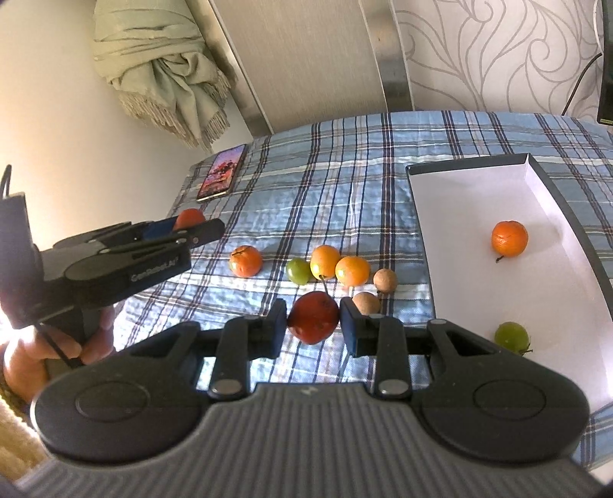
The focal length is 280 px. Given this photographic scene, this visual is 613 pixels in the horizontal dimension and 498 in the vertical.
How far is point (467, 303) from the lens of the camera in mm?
226

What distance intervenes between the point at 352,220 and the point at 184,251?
22.1 centimetres

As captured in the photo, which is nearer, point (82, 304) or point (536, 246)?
point (82, 304)

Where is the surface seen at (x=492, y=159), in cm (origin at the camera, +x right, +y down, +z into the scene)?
(22.6, -9.4, 29.2)

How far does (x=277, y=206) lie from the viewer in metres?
0.417

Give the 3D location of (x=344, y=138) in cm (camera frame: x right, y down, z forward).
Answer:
(5.8, -16.5, 46.6)

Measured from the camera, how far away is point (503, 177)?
29.5cm

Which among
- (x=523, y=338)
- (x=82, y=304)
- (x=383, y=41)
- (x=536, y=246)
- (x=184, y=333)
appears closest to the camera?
(x=184, y=333)

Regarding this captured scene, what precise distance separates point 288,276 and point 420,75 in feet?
1.659

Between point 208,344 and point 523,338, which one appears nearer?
point 208,344

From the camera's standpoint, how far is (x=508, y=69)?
1.365 ft

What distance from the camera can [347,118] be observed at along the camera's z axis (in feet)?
1.564

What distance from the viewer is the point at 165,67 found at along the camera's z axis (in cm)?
46.4

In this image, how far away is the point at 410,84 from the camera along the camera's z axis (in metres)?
0.530

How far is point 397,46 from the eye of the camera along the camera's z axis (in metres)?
0.424

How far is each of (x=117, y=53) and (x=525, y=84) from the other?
844 millimetres

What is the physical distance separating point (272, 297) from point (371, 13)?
1.633 feet
